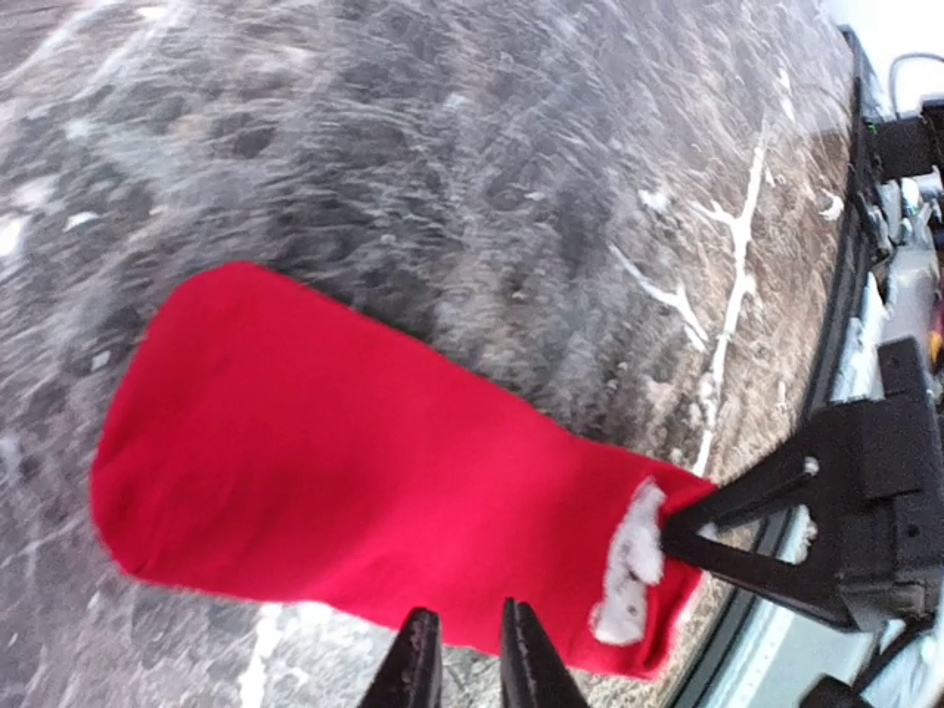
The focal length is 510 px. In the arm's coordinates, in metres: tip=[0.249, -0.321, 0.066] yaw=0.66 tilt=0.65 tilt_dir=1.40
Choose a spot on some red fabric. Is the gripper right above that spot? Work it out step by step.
Red fabric: at (297, 453)
Going straight down, the gripper lands at: (389, 549)
Error right in the picture ~ -0.022 m
Error up in the picture ~ 0.029 m
Picture right, in the arm's axes = (cos(yaw), sin(yaw)) = (cos(0.66), sin(0.66)) = (0.790, 0.613)
Picture up, in the arm's axes = (-sin(yaw), cos(yaw)) = (-0.613, 0.790)
Move = error right * picture right + error up * picture up = -0.022 * (0.790, 0.613) + 0.029 * (-0.613, 0.790) = (-0.035, 0.009) m
Target = tip + move = (0.249, -0.321) + (-0.035, 0.009) = (0.214, -0.312) m
Distance to move = sqrt((-0.035)**2 + 0.009**2) = 0.036 m
Lined up (within 0.02 m)? 0.036 >= 0.02, so no
